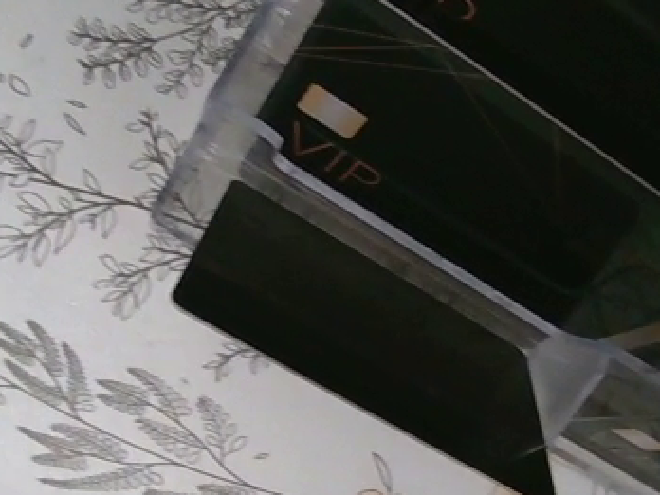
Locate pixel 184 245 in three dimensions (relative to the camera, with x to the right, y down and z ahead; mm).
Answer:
(-34, 0, 174)

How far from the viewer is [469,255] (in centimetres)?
15.3

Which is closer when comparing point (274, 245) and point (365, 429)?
point (274, 245)

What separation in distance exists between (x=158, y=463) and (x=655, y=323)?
118 millimetres

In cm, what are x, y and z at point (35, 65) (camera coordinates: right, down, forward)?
(-6.5, -4.0, 16.5)

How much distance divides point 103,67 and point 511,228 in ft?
0.32

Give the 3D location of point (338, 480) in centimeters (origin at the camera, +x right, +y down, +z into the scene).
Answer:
(0.2, 6.0, 18.6)

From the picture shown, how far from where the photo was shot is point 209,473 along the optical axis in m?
0.18

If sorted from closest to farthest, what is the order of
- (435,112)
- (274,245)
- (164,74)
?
(435,112), (274,245), (164,74)

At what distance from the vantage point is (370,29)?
0.369 ft

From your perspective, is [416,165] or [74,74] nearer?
[416,165]

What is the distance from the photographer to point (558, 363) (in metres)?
0.17

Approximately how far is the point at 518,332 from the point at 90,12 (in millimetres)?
121

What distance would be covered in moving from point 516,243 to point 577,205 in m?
0.02

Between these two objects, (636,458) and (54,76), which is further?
(636,458)

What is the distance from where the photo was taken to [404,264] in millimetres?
170

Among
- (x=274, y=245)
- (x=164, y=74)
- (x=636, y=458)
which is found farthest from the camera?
(x=636, y=458)

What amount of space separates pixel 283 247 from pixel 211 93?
4.5 centimetres

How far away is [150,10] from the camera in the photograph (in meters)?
0.17

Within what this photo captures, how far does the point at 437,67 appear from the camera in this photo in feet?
0.38

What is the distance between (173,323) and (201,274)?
0.170 ft

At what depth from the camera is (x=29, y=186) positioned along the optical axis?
0.551 ft

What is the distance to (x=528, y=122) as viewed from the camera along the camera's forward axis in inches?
4.61
